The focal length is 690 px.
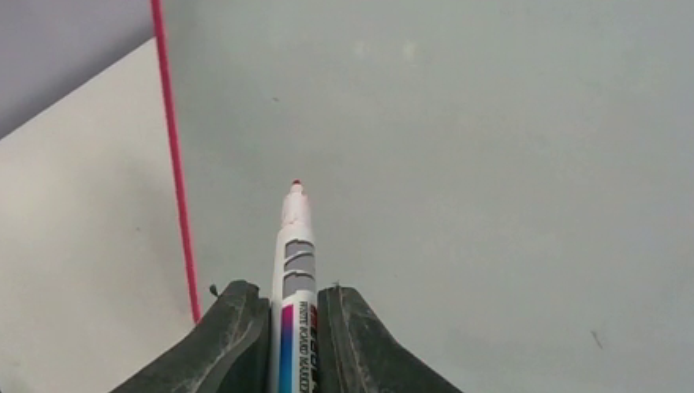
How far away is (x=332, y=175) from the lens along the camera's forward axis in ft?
1.189

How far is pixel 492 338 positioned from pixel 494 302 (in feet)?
0.068

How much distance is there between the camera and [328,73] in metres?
0.343

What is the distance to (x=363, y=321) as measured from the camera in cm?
11.6

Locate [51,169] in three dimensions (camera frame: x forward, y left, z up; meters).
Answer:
(0.595, 0.264, 0.024)

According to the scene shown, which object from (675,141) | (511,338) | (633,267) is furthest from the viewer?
(511,338)

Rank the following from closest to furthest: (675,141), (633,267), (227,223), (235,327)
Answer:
(235,327), (675,141), (633,267), (227,223)

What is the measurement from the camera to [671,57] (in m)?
0.291

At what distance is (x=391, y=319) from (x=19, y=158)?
1.354ft

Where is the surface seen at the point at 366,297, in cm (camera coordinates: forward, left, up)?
(37.9, -1.0, -5.6)

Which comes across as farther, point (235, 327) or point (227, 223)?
point (227, 223)

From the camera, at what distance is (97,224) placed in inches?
21.58

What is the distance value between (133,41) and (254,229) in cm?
39.7

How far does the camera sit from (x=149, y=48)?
0.676 m

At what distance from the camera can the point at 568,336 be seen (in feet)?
1.163

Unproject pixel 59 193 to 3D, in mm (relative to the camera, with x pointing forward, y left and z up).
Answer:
(577, 249, 3)

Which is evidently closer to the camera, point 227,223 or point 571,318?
point 571,318

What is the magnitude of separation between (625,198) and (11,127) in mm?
571

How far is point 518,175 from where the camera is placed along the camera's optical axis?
33.5 centimetres

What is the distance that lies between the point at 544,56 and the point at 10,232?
17.97 inches

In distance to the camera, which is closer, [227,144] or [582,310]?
[582,310]

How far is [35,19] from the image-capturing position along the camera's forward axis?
2.018ft

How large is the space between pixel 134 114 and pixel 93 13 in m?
0.116
